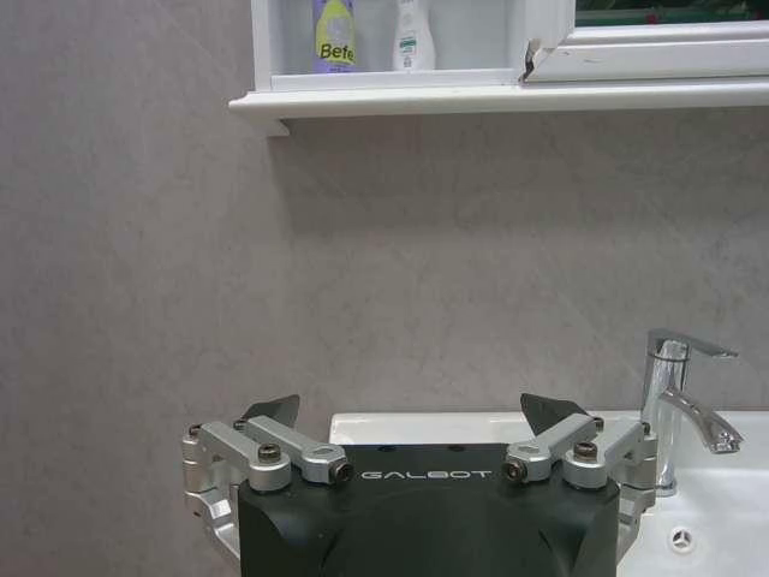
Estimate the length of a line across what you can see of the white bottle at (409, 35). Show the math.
True size ≈ 3.9 cm
Edge pixels: (395, 35), (431, 35)
Size in the image = 431 - 395 = 36 px
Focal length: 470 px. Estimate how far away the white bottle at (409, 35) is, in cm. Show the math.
Distance from the camera = focal length * true size / size in the image = 470 * 3.9 / 36 = 50.9 cm
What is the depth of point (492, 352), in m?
0.614
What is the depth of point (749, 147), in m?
0.567
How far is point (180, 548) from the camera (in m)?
0.674
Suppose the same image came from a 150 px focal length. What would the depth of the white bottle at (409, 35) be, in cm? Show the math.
Distance from the camera = focal length * true size / size in the image = 150 * 3.9 / 36 = 16.2 cm
